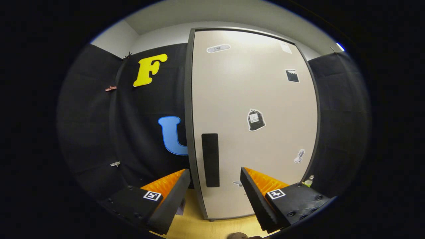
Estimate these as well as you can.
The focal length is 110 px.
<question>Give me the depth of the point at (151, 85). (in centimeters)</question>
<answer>Roughly 52.2 centimeters</answer>
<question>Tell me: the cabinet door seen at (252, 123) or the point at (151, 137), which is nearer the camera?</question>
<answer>The cabinet door seen at (252, 123)</answer>
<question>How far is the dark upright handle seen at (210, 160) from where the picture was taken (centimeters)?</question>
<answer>Roughly 22.3 centimeters</answer>
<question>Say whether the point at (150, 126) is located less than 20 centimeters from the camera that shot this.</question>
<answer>No</answer>
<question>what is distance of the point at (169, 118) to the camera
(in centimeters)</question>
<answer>Roughly 57.6 centimeters</answer>
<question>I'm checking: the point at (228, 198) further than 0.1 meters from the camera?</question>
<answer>Yes</answer>
